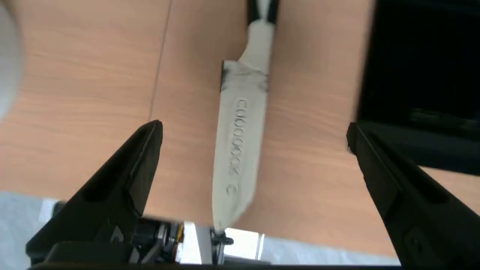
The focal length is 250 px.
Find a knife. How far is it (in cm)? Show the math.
Position in the image: (244, 88)
Edges: (219, 112), (264, 118)
Apparent span = sqrt((264 - 219)^2 + (118 - 112)^2) = 45 px
Physical span: about 4.5 cm
Depth = focal length * physical span / apparent span = 250 * 4.5 / 45 = 25.0 cm
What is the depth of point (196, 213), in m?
0.26
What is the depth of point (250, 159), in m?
0.24
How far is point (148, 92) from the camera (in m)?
0.25
